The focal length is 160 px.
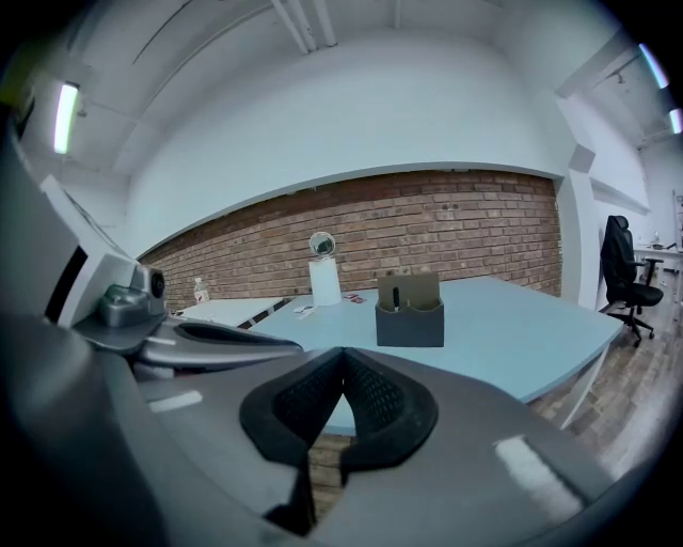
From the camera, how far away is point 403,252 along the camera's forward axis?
0.871 metres

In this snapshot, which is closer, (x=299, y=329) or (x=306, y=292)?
(x=299, y=329)

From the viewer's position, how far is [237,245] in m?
1.067

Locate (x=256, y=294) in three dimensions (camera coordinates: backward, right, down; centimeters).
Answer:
(-108.2, -62.4, 16.3)

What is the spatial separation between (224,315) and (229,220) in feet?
2.364

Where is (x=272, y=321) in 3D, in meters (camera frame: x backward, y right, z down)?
(-0.614, -0.287, 0.201)

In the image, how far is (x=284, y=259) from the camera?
1.006 m

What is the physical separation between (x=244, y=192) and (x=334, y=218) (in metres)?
0.596

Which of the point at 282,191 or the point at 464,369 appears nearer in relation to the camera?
the point at 464,369

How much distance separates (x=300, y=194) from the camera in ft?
3.062

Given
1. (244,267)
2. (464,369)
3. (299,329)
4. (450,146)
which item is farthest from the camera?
(244,267)

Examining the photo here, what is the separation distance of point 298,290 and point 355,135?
96.9 centimetres

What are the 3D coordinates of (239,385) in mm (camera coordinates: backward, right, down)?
(-49, -40, 44)

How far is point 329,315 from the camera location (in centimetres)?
61.1

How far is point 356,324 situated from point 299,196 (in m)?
0.836

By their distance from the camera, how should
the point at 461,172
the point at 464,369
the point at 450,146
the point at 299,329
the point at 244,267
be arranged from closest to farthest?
the point at 464,369 < the point at 299,329 < the point at 450,146 < the point at 461,172 < the point at 244,267

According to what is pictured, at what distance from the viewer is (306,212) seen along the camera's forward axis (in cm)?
94.2

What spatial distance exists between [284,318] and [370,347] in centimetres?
40.4

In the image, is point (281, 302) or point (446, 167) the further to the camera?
point (281, 302)

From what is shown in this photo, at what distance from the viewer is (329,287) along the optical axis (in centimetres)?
72.7

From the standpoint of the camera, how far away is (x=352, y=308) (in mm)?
662

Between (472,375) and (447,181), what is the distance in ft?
3.221

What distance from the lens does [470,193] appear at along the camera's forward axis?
75.1cm
